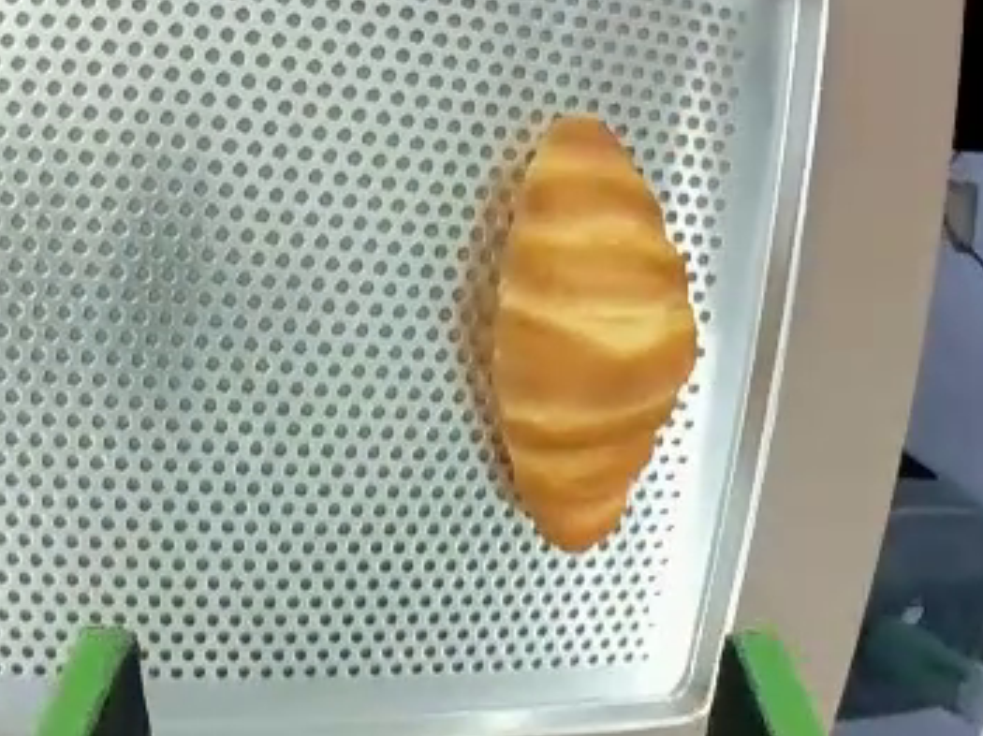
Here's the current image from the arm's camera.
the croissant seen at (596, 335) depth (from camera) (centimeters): 30.7
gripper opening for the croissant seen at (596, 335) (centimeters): 6.5
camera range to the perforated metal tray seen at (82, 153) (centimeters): 30.3
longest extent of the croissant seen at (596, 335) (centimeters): 14.2
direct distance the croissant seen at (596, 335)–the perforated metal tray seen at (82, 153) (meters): 0.170
